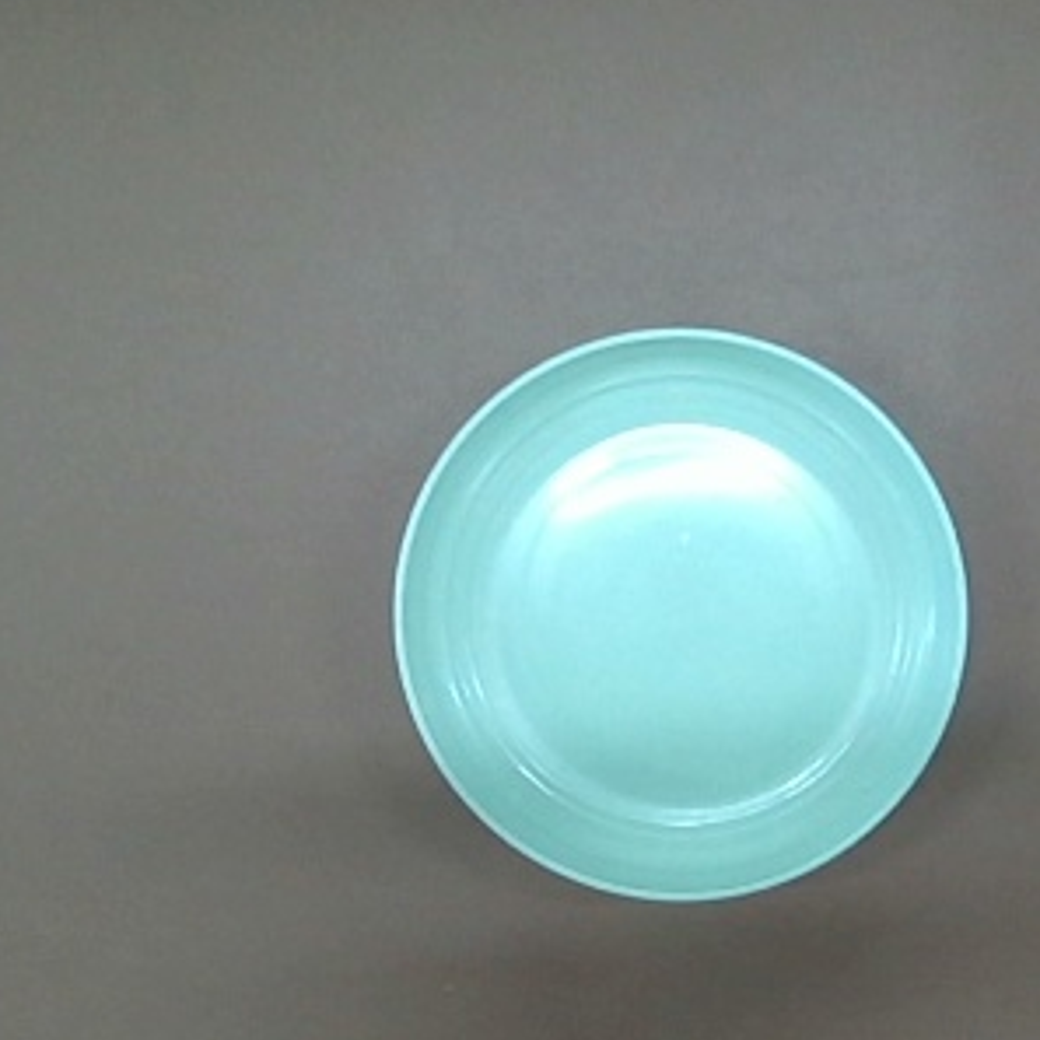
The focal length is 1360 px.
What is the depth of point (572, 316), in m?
0.479
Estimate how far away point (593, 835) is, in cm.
49.1
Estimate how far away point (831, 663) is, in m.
0.491
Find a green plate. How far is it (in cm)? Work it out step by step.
Pixel: (684, 611)
Opposite edges: (681, 330), (681, 898)
Span in pixels = 898 - 330 = 568 px
Physical span ≈ 19.7 cm
Depth = focal length * physical span / span in pixels = 1360 * 19.7 / 568 = 47.2 cm
